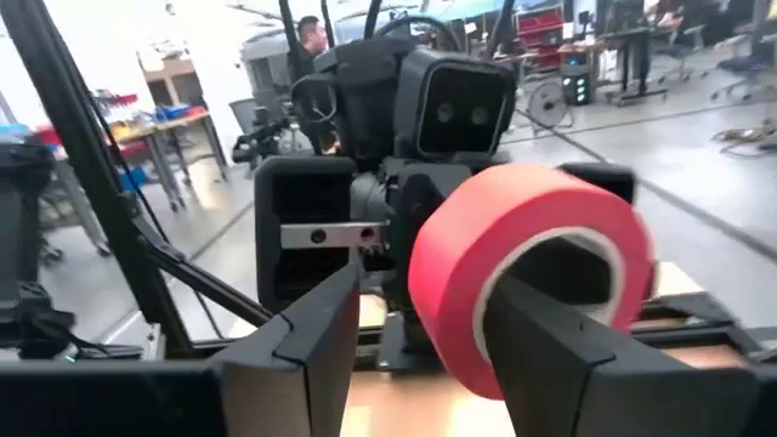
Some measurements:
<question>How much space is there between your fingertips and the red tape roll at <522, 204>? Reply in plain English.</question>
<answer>The red tape roll at <522, 204> is located 1.4 in from the end effector's fingertips.</answer>
